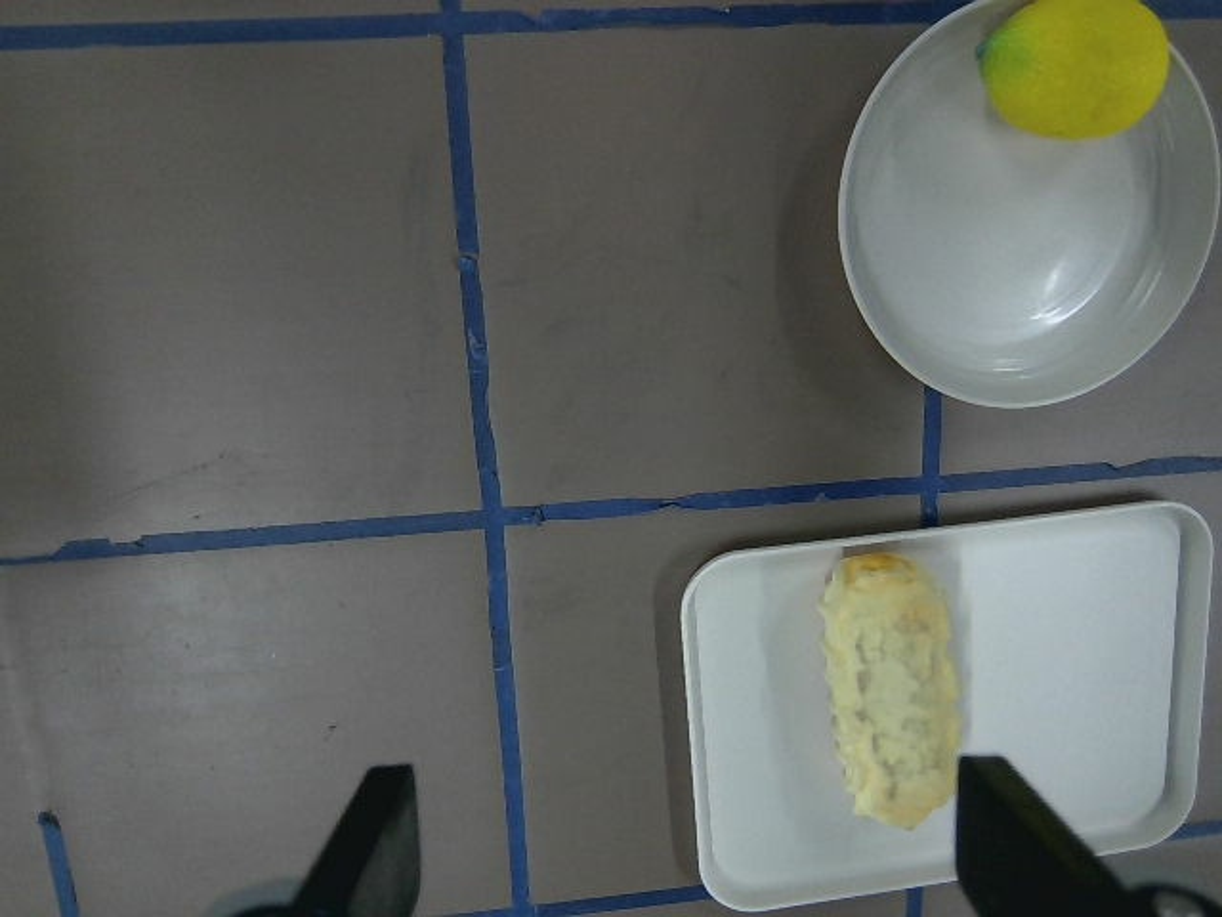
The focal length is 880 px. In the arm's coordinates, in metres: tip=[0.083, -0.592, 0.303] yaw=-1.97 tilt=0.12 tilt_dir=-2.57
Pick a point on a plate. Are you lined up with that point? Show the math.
Plate: pixel (1079, 610)
Spot straight below the gripper: (582, 478)
Gap right in the image ≈ 0.286 m
Gap up in the image ≈ -0.090 m
Image right, in the arm's axes = (cos(yaw), sin(yaw)) = (cos(-1.97), sin(-1.97)) = (-0.389, -0.921)
Image up, in the arm's axes = (-sin(yaw), cos(yaw)) = (0.921, -0.389)
Move = gap right × image right + gap up × image up = 0.286 × (-0.389, -0.921) + (-0.090) × (0.921, -0.389) = (-0.194, -0.228) m
New position = tip + move = (0.083, -0.592) + (-0.194, -0.228) = (-0.111, -0.820) m
Distance to move = √((-0.194)² + (-0.228)²) = 0.299 m
Lined up (within 0.02 m)? 0.299 ≥ 0.02, so no
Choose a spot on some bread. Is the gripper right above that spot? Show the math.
Bread: pixel (892, 682)
Spot straight below the gripper: (582, 478)
Gap right in the image ≈ 0.157 m
Gap up in the image ≈ -0.108 m
Image right, in the arm's axes = (cos(yaw), sin(yaw)) = (cos(-1.97), sin(-1.97)) = (-0.389, -0.921)
Image up, in the arm's axes = (-sin(yaw), cos(yaw)) = (0.921, -0.389)
Move = gap right × image right + gap up × image up = 0.157 × (-0.389, -0.921) + (-0.108) × (0.921, -0.389) = (-0.161, -0.103) m
New position = tip + move = (0.083, -0.592) + (-0.161, -0.103) = (-0.078, -0.695) m
Distance to move = √((-0.161)² + (-0.103)²) = 0.191 m
Lined up (within 0.02 m)? 0.191 ≥ 0.02, so no
